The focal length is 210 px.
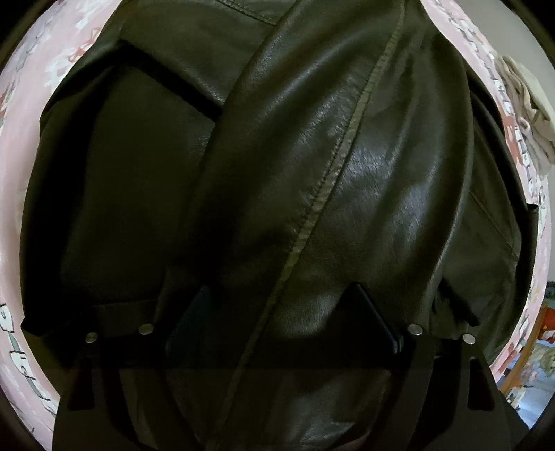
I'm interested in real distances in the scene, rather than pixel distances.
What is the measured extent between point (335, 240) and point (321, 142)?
0.049 meters

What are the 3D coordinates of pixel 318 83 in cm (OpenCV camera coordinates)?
(2.2, -8.0, 9.3)

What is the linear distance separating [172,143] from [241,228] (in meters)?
0.068

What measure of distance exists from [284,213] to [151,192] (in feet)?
0.257

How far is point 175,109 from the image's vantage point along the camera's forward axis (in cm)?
10.7

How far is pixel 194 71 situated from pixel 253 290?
13.8 centimetres

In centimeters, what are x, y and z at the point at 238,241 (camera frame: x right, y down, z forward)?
(-1.9, 0.5, 10.3)

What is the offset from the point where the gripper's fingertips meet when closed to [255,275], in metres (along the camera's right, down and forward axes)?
(-0.011, -0.013, -0.027)

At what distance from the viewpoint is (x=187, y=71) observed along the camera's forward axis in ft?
0.325

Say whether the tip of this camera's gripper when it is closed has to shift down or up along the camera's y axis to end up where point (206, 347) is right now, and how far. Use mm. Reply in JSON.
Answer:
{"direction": "down", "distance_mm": 29}

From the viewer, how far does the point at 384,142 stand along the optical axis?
103 mm

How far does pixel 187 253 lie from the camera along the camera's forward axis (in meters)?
0.105

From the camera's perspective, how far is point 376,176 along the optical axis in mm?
104

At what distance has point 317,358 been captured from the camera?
10.2 cm

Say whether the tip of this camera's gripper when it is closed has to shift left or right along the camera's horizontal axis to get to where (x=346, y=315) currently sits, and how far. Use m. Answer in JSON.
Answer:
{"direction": "right", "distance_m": 0.037}

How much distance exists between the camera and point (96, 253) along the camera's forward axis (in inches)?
3.82

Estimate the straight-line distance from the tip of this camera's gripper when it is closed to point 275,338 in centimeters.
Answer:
3.5

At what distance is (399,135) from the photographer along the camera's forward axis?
0.342ft

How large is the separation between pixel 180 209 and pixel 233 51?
0.116 m

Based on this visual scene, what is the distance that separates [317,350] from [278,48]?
6.91 inches

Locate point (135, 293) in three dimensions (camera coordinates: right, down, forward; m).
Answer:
(-0.087, 0.037, 0.105)

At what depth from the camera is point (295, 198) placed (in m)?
0.098
